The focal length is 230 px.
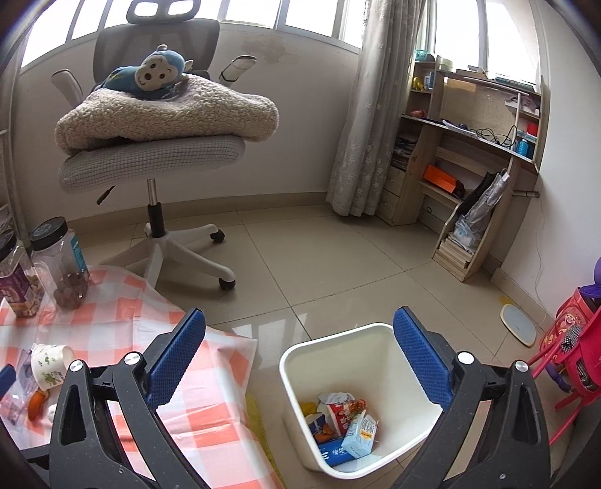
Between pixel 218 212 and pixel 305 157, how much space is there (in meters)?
0.600

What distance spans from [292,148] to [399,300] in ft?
3.219

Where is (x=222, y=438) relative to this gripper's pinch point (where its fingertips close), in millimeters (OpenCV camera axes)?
(-94, 191, 62)

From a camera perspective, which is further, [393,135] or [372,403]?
[393,135]

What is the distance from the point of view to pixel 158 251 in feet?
2.179

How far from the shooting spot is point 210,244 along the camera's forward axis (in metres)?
0.973

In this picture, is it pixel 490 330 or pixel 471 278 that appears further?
pixel 471 278

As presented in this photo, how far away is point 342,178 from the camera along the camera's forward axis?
1.228 meters

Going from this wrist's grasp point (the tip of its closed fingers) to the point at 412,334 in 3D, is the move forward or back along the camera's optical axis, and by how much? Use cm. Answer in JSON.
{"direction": "back", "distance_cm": 4.2}

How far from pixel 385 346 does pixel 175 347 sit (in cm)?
39.8

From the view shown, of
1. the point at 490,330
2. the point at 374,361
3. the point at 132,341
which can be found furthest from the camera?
the point at 490,330

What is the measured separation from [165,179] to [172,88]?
2.329 ft

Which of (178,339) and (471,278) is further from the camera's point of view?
(471,278)

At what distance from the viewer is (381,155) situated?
1.200 meters

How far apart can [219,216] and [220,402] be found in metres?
1.087

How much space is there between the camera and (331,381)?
40.4 cm

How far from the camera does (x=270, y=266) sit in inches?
35.90

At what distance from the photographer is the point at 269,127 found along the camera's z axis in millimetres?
516

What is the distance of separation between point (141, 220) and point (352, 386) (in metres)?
1.239

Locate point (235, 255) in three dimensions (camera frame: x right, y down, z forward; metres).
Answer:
(-0.269, 0.040, 0.932)

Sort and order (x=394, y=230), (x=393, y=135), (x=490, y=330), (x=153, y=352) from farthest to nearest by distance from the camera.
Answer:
(x=394, y=230)
(x=393, y=135)
(x=490, y=330)
(x=153, y=352)

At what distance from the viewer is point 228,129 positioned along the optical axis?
454 millimetres

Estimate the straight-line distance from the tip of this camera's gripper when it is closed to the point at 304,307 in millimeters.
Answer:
645

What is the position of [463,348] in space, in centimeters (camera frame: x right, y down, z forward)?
(59.5, 37.6, 63.2)

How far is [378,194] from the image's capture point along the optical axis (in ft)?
4.317

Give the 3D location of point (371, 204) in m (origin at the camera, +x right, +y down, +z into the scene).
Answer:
(0.430, -0.254, 1.347)

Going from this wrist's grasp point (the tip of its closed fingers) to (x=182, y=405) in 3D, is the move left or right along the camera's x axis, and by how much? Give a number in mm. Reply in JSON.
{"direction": "left", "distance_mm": 152}
